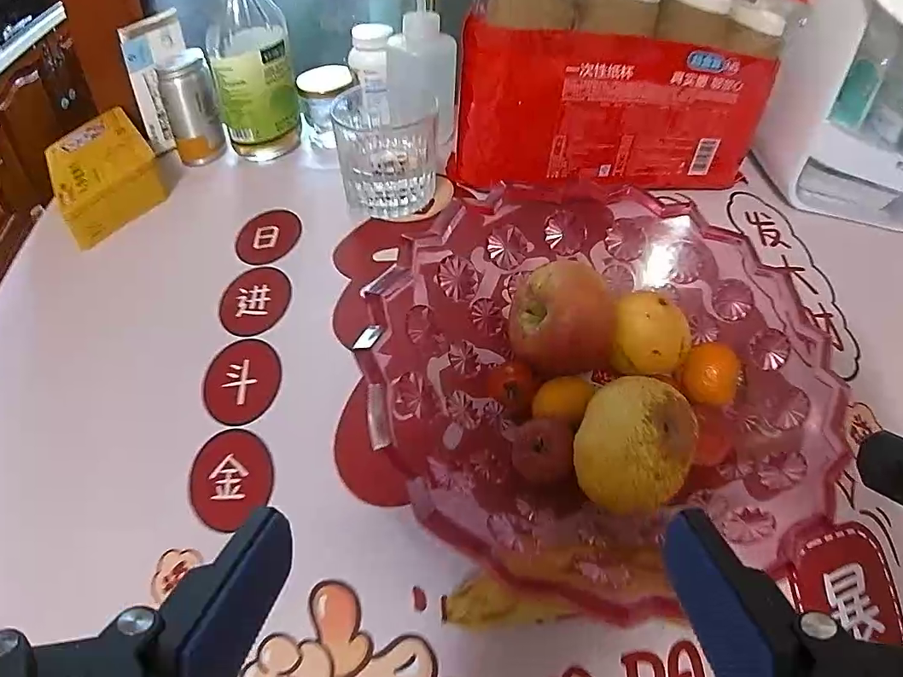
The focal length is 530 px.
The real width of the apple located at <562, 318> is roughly 5.9 centimeters.
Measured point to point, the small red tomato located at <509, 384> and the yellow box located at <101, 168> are 42.1 centimeters apart.
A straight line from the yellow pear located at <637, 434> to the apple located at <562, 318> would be 7.9 centimeters long.
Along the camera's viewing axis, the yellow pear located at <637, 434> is 23.2 centimeters out.
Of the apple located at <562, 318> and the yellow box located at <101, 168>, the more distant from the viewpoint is the yellow box.
